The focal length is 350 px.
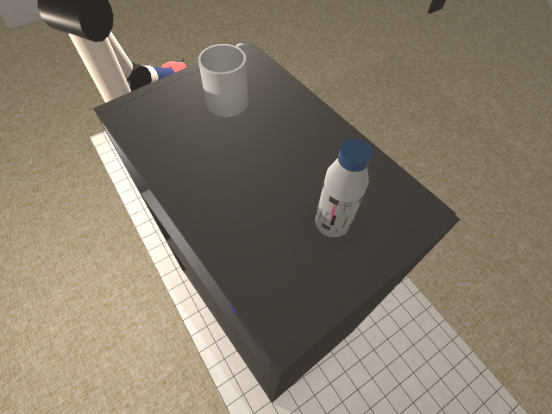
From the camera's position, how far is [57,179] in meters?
2.20

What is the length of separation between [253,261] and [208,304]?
0.68 m

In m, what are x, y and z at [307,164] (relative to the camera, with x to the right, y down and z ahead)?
(0.044, -0.060, 0.495)

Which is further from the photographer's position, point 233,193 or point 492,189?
point 492,189

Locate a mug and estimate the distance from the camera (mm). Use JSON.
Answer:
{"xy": [228, 84], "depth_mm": 490}

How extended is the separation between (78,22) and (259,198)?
1.302 feet

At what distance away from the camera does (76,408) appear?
5.132 ft

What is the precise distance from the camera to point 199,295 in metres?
1.05

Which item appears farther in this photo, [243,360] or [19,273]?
[19,273]

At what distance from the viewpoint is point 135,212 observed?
1212 mm

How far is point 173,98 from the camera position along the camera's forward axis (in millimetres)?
558

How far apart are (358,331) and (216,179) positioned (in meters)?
0.75

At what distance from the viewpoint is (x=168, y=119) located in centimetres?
53.4

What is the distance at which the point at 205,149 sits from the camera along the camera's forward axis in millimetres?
505

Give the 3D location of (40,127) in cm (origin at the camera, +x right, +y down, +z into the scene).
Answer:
(-162.5, -55.0, 242.6)

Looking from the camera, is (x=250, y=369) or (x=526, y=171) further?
(x=526, y=171)

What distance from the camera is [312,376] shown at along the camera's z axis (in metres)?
0.96

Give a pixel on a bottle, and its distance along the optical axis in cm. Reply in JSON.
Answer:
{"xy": [343, 188], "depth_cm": 35.1}

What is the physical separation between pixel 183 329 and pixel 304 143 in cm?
150.7
